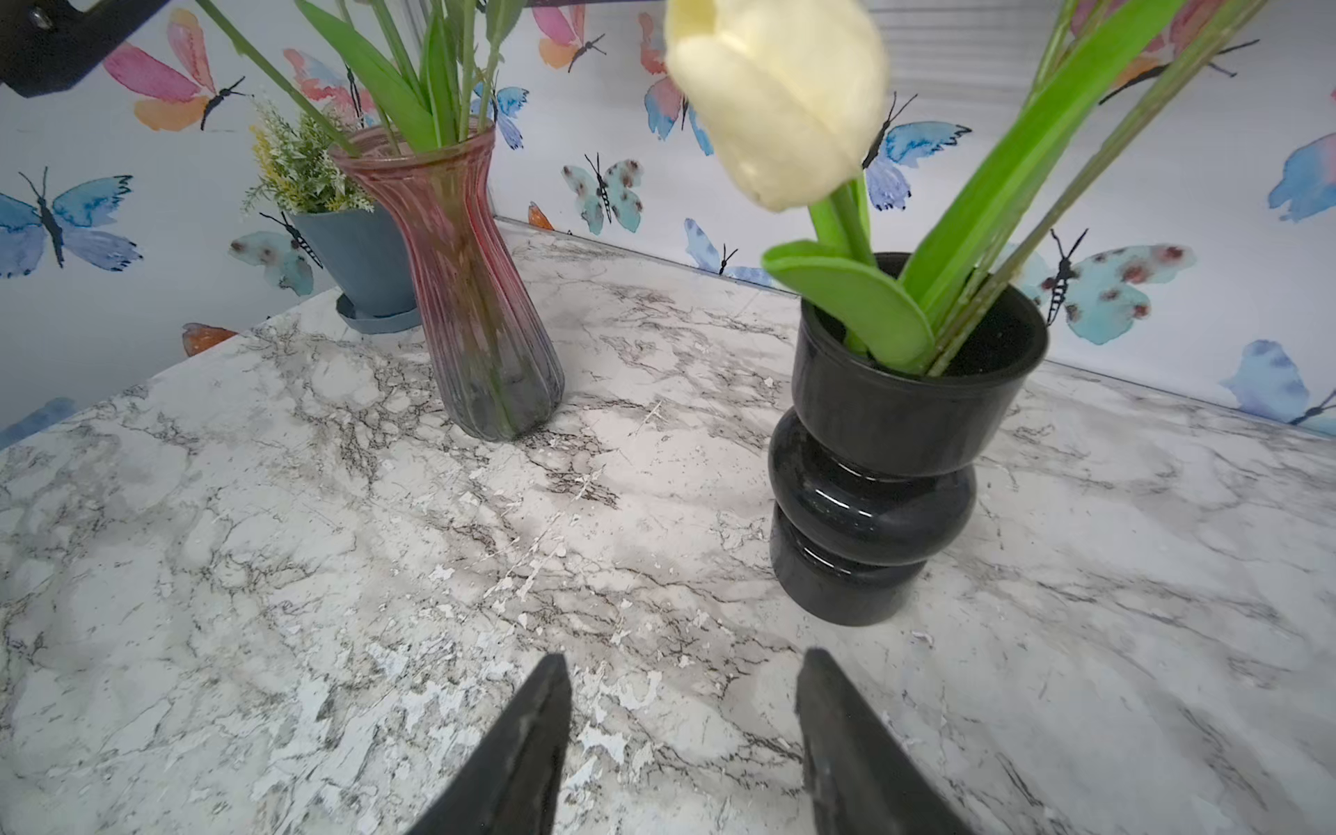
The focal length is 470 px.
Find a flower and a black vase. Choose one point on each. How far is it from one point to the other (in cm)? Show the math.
Flower: at (781, 74), depth ≈ 7.4 cm
Black vase: at (879, 439), depth ≈ 18.7 cm
Offset across the image ≈ 8.9 cm
Depth offset = 18.7 − 7.4 = 11.3 cm
Total distance = √(offset across the image² + depth offset²) = √(8.9² + 11.3²) = 14.4 cm
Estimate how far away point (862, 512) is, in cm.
22.1
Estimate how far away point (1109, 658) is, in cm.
26.2
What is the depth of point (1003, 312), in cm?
19.5
